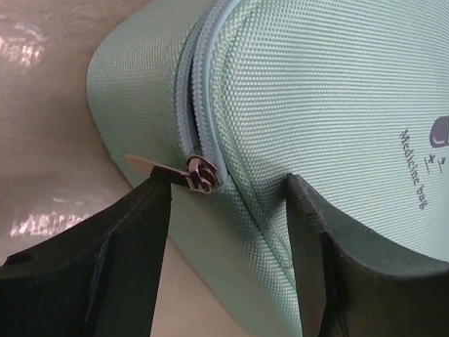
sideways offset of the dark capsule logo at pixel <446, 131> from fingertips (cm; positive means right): +13
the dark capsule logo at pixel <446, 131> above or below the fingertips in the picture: above
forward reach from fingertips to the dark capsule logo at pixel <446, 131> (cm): 7
